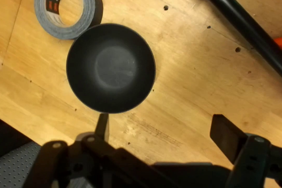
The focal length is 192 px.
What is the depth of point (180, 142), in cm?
43.2
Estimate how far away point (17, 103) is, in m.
0.503
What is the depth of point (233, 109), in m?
0.391
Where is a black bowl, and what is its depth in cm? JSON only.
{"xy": [111, 67], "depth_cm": 41.6}
